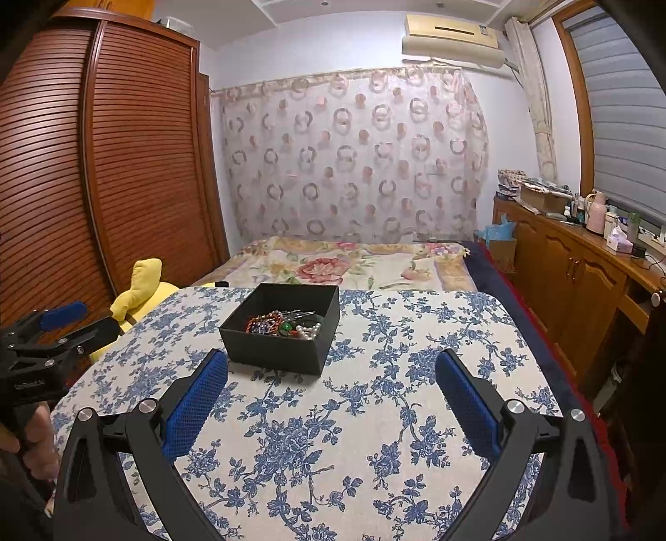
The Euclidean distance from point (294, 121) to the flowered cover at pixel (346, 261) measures 1.4 m.
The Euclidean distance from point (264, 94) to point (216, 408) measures 2.4 m.
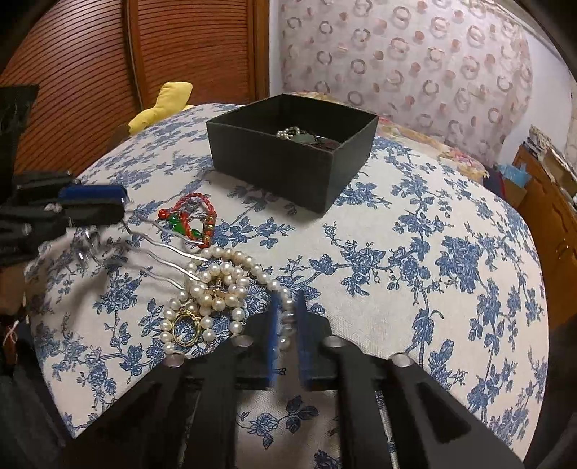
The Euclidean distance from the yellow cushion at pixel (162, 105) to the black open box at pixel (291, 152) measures 0.6 m.
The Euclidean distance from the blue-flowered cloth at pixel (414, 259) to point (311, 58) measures 2.2 m.
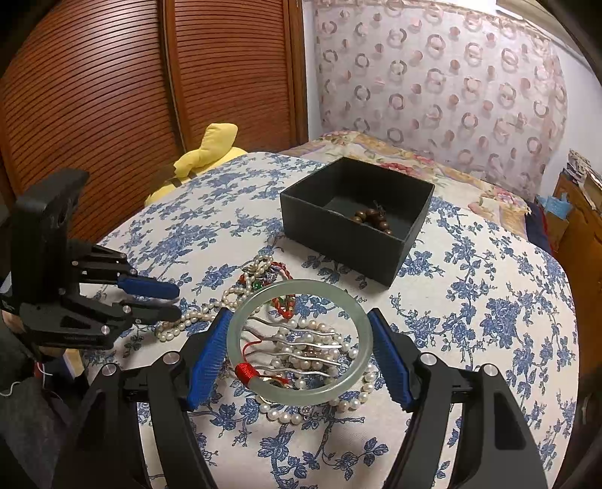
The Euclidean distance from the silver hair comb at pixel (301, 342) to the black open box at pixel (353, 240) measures 0.1 m.
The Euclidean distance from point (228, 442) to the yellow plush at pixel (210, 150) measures 0.7 m.
